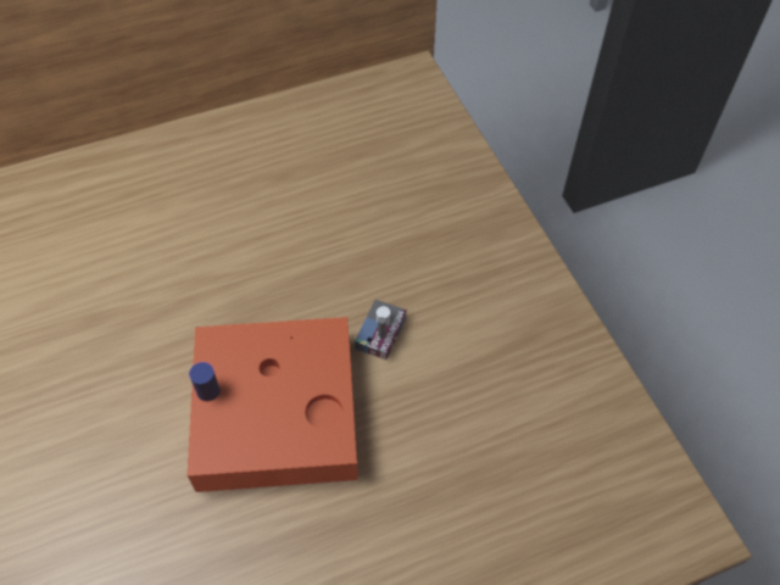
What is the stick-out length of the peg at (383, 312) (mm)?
21
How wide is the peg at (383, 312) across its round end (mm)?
18
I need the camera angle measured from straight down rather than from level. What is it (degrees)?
34
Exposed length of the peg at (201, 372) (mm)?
48
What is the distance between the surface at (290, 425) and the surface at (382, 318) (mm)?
184
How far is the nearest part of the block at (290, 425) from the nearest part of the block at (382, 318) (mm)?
7
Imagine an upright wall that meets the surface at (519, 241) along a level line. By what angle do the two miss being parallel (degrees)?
90
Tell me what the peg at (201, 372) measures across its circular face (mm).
29
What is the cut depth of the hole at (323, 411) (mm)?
14
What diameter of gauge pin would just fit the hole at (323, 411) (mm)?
46
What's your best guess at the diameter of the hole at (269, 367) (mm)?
27
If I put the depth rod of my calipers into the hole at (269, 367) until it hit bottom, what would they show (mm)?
20
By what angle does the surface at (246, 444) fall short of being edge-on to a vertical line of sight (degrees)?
90
